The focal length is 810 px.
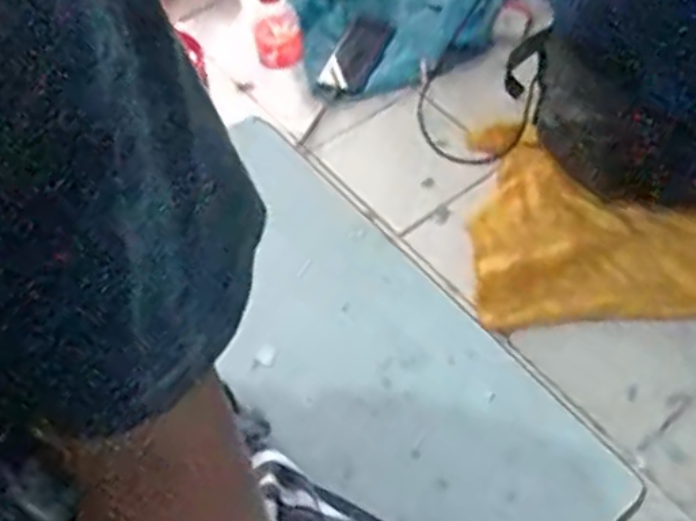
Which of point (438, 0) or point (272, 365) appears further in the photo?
point (438, 0)

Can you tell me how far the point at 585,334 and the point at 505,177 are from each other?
260 millimetres

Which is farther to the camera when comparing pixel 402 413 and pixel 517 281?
pixel 517 281

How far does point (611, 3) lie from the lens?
1.261 metres

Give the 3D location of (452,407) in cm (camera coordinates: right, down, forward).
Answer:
(7.1, 10.0, 55.1)

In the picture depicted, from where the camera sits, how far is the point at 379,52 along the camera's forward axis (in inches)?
51.34

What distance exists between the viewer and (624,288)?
1012 millimetres

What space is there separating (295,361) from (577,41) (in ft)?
3.143

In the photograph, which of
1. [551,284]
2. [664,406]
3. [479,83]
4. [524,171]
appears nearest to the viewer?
[664,406]

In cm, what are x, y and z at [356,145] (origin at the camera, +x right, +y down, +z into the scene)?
(1.3, -17.4, 123.4)

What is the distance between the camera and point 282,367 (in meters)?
0.573

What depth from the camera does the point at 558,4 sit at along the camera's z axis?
1326 mm

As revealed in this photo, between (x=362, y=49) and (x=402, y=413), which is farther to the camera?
(x=362, y=49)

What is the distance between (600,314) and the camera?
0.990 metres

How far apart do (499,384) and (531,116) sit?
68.9 centimetres

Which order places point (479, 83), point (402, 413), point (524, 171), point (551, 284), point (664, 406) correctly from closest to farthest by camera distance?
1. point (402, 413)
2. point (664, 406)
3. point (551, 284)
4. point (524, 171)
5. point (479, 83)

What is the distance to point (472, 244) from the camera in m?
1.074

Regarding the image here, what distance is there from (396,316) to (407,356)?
0.033 meters

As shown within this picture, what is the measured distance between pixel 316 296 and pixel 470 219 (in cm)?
52.7

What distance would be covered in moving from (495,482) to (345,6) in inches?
39.73

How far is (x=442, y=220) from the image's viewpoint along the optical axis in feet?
3.620

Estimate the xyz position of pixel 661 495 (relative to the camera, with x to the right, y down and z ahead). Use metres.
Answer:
(0.334, 0.251, 0.853)

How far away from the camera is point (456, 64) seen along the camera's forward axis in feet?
4.305
